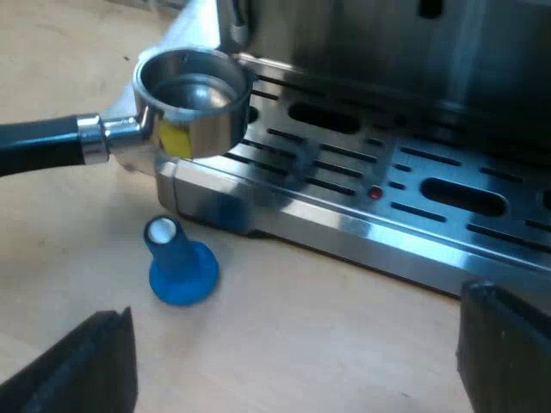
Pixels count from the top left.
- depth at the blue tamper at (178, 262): 13.5 in
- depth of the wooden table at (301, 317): 14.4 in
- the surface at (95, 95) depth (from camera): 19.5 in
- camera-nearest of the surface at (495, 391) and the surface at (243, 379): the surface at (495, 391)
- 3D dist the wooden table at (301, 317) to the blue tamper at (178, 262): 3.7 in
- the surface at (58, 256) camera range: 16.0 in
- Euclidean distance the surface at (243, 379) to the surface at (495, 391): 10.7 in
